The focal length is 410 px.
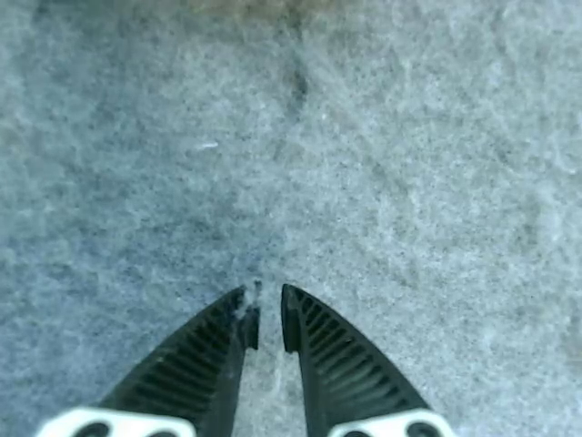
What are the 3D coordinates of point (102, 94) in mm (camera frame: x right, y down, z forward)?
(-63, -40, 131)

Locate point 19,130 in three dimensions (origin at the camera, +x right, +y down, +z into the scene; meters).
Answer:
(-0.086, -0.027, 0.126)

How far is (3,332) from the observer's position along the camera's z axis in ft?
0.389

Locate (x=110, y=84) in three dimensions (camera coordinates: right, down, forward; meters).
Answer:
(-0.061, -0.043, 0.131)

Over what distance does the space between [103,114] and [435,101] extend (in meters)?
0.111

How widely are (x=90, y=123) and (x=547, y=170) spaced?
0.155 metres

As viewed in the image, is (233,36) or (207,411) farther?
(233,36)

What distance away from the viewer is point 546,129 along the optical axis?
148mm

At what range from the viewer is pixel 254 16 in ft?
0.459

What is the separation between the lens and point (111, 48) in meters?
0.133

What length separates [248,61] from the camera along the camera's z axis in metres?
0.138

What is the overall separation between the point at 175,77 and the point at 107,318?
0.257ft

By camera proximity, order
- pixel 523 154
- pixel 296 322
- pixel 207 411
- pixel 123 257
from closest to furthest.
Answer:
1. pixel 207 411
2. pixel 296 322
3. pixel 123 257
4. pixel 523 154

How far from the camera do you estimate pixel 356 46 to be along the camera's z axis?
0.143 metres

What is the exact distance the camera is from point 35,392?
118mm

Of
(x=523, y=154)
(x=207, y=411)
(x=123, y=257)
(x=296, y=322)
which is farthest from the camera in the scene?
(x=523, y=154)

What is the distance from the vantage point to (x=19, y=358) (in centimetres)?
11.8

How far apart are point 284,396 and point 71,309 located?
6.9 cm

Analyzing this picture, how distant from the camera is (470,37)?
14.9 cm

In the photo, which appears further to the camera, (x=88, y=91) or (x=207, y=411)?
(x=88, y=91)

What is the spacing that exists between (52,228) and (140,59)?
60mm

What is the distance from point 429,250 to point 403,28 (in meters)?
0.079

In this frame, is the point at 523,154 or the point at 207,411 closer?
the point at 207,411
